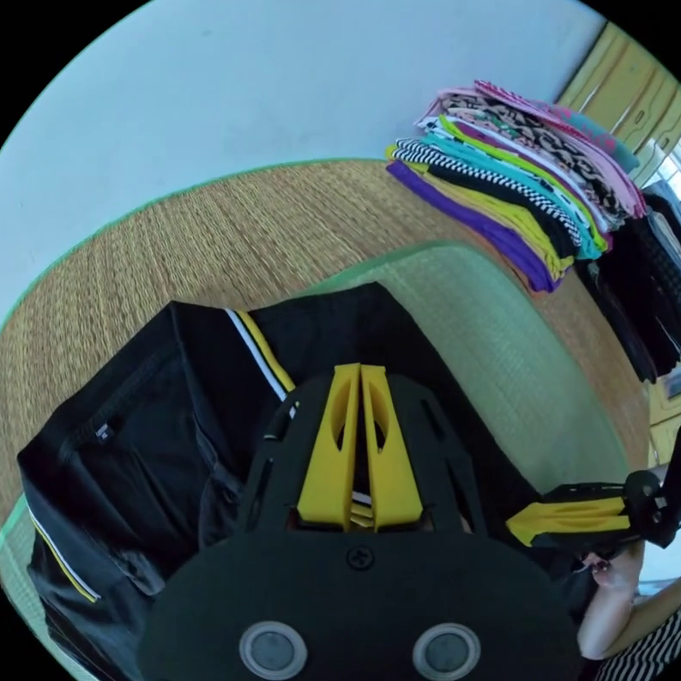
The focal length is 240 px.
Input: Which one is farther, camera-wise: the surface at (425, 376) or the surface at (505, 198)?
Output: surface at (505, 198)
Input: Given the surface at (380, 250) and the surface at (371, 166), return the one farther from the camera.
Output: surface at (371, 166)
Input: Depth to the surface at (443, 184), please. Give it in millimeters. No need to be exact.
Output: 340
